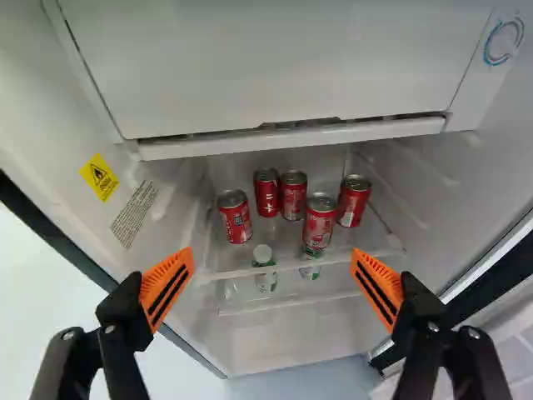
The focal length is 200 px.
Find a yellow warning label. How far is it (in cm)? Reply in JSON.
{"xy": [100, 177], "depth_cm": 16.5}
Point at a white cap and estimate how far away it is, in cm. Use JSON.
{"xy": [263, 255], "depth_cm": 42.6}
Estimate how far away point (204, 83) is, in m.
0.162
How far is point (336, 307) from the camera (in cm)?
62.5
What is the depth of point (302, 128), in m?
0.211
